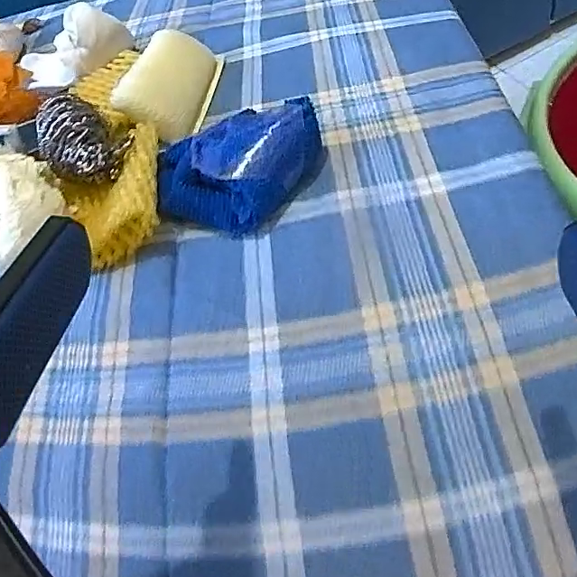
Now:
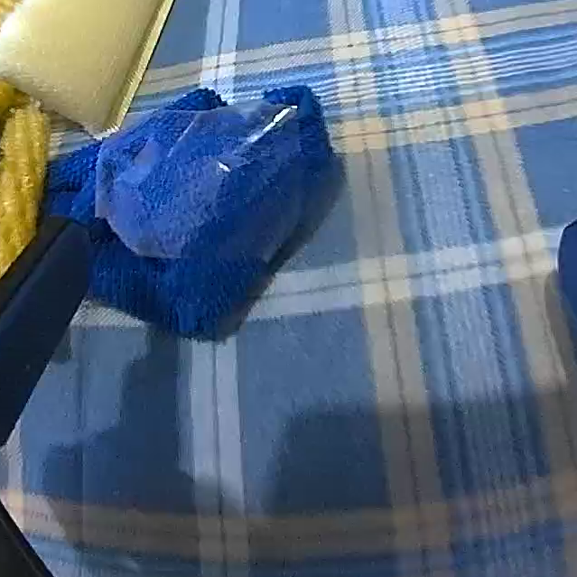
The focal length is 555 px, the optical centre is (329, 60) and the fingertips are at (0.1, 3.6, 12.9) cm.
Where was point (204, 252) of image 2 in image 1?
[254, 183]
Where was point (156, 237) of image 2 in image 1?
[229, 171]
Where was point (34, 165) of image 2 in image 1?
[153, 148]
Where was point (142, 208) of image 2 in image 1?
[220, 160]
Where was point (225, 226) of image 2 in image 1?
[265, 169]
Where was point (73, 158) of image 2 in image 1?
[172, 149]
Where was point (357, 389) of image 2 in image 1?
[339, 251]
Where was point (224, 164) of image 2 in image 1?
[265, 136]
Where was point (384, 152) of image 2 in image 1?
[349, 144]
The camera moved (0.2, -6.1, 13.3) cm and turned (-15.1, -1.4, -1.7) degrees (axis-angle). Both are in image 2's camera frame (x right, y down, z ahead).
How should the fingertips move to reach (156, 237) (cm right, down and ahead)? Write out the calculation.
Match in image 1: (229, 171)
Lens distortion: noticeable, but triangulation still works here
Corrected for the turn = (229, 171) rotated by (15.1, 1.4, 1.7) degrees = (244, 20)
Disparity in y = 20 - 237 = -217 px
Pixels from centre = 20 - 60 = -40 px
Depth = (focal length · move down - pixels from centre · move ahead) / disparity = (555 · (-6.1) - (-40) · 13.3) / (-217) = (-3385.5 - (-532)) / (-217) = -2853.5 / (-217) = 13.1 cm
Right of the camera ≈ -4.4 cm
Down from the camera ≈ 4.5 cm
Offset = (right, down, depth) - fingertips = (-4.4, 4.5, 13.1) - (0.1, 3.6, 12.9) = (-4.5, 0.9, 0.2) cm
If I closed now, would that point be between the fingertips? maybe
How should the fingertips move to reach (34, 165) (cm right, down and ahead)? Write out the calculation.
Match in image 1: (153, 148)
Lens distortion: noticeable, but triangulation still works here
Corrected for the turn = (153, 148) rotated by (15.1, 1.4, 1.7) degrees = (168, -4)
Disparity in y = -4 - 165 = -169 px
Pixels from centre = -4 - 60 = -64 px
Depth = (focal length · move down - pixels from centre · move ahead) / disparity = (555 · (-6.1) - (-64) · 13.3) / (-169) = (-3385.5 - (-851.2)) / (-169) = -2534.3 / (-169) = 15.0 cm
Right of the camera ≈ -9.0 cm
Down from the camera ≈ 3.2 cm
Offset = (right, down, depth) - fingertips = (-9.0, 3.2, 15.0) - (0.1, 3.6, 12.9) = (-9.1, -0.4, 2.1) cm
If I closed now, would that point be between the fingertips? no
